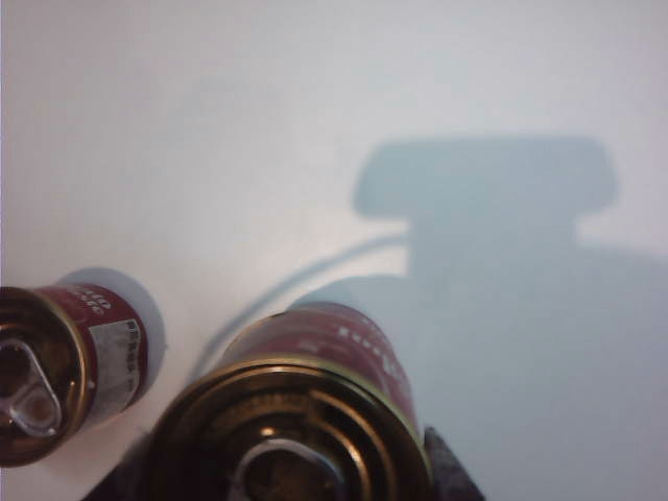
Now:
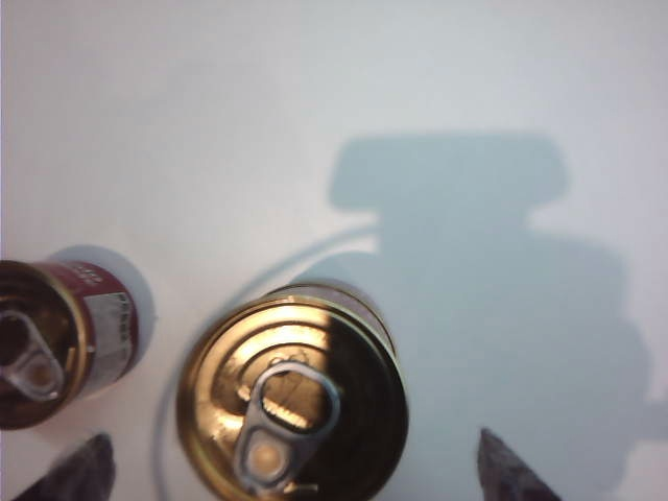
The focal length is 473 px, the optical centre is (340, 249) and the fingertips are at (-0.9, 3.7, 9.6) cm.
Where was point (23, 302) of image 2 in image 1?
[25, 330]
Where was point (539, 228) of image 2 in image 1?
[582, 243]
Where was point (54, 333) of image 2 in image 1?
[56, 364]
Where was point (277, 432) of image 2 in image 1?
out of view
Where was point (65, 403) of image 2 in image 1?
[64, 439]
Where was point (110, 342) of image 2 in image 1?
[113, 375]
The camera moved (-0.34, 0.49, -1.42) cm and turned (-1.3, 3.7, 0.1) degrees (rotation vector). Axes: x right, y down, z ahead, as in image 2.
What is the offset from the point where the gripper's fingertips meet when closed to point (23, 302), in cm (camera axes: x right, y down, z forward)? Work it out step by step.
Same point in image 1: (25, 330)
Lens distortion: small
Without the rotation = (25, 330) rotated by (1.3, -3.7, -0.1) degrees = (-20, 323)
Disparity in x = -20 - 23 = -43 px
Pixels from centre = -20 - 340 = -360 px
Depth = (focal length × move right - pixels from centre × move ahead) / disparity = (473 × (-0.34) - (-360) × (-1.42)) / (-43) = (-160.82 - 511.2) / (-43) = -672.02 / (-43) = 15.6 cm
Right of the camera = (x - centre x) × depth / focal length = (23 - 340) × 15.6 / 473 = -10.5 cm
Down from the camera = (y - centre y) × depth / focal length = (302 - 249) × 15.6 / 473 = 1.7 cm
Offset = (right, down, depth) - fingertips = (-10.5, 1.7, 15.6) - (-0.9, 3.7, 9.6) = (-9.6, -2.0, 6.0) cm
Between the fingers? no
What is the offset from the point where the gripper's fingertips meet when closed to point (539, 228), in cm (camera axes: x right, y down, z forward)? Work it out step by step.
Same point in image 1: (582, 243)
Lens distortion: small
Without the rotation = (582, 243) rotated by (1.3, -3.7, -0.1) degrees = (545, 232)
Disparity in x = 545 - 539 = 6 px, too small to triangulate
Depth by eye ≈ 17.6 cm
Right of the camera = (x - centre x) × depth / focal length = (539 - 340) × 17.6 / 473 = 7.4 cm
Down from the camera = (y - centre y) × depth / focal length = (228 - 249) × 17.6 / 473 = -0.8 cm
Offset = (right, down, depth) - fingertips = (7.4, -0.8, 17.6) - (-0.9, 3.7, 9.6) = (8.3, -4.5, 8.0) cm
Between the fingers? no
